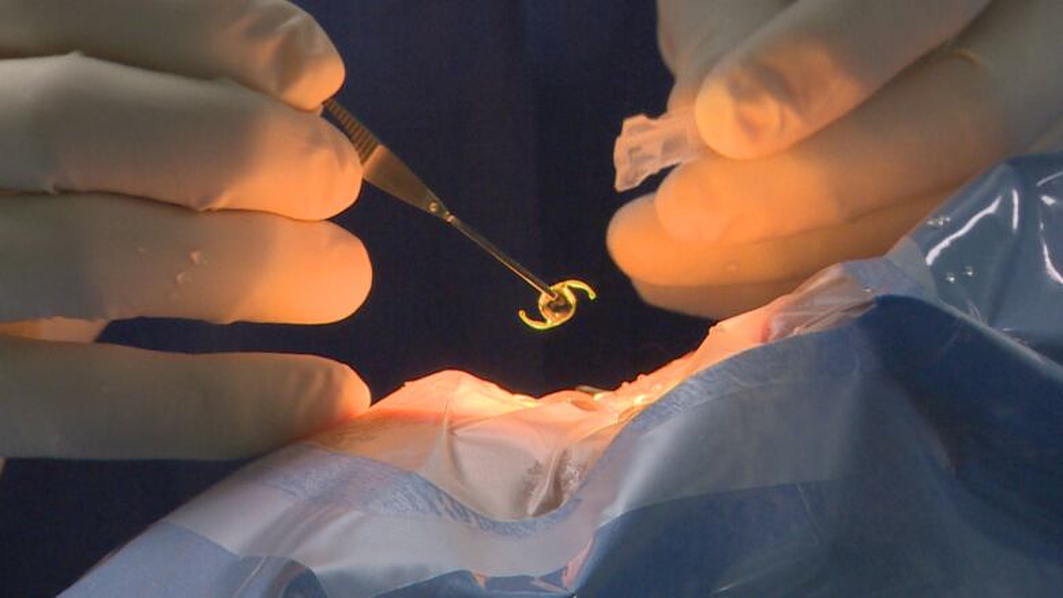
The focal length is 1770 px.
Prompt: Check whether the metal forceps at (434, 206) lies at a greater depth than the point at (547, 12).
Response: No

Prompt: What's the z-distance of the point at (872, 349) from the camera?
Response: Somewhere near 0.219 m.

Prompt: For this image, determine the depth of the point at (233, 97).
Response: Roughly 0.238 m.

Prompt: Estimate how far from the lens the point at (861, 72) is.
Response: Roughly 0.245 m.

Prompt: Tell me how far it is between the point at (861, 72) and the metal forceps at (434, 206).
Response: Best guess: 0.067 m.

